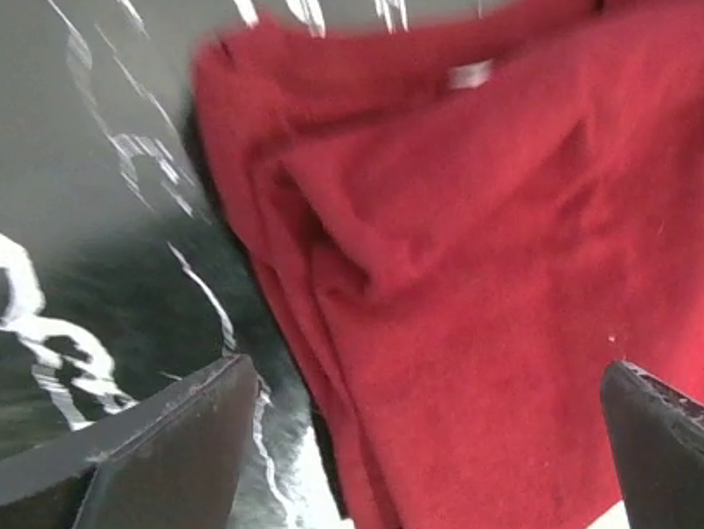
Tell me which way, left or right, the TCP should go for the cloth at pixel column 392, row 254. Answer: Hmm, left.
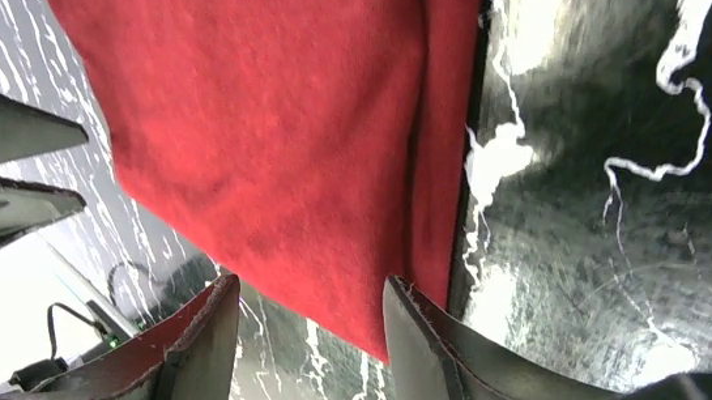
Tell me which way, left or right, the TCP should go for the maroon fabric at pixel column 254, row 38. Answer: Hmm, left.
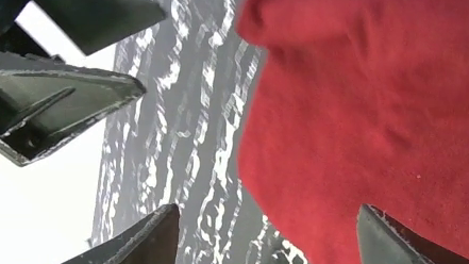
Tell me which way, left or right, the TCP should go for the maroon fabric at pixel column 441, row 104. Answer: Hmm, right.
